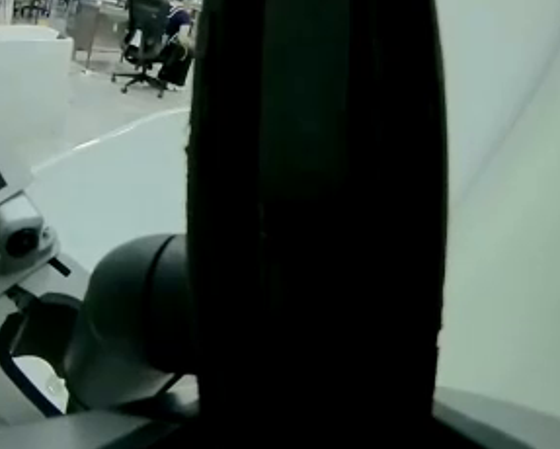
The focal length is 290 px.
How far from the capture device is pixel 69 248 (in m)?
0.785

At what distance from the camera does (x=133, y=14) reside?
8.013 feet

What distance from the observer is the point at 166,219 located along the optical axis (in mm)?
1073

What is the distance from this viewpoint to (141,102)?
9.608ft

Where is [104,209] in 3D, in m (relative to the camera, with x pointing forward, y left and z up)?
(0.866, 0.549, 0.047)

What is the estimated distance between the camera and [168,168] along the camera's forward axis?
3.456 ft

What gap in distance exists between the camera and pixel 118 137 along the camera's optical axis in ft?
2.879

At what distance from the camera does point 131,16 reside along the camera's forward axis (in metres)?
2.453

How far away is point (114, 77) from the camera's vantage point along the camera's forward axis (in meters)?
3.079

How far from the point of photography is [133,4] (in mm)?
2390

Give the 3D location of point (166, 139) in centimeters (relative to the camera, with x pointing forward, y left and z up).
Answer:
(103.6, 41.5, 30.7)
